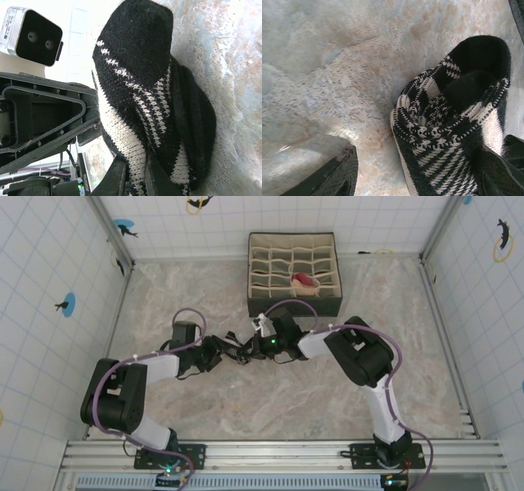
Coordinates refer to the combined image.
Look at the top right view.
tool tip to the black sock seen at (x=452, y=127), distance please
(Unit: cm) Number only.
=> 2.7
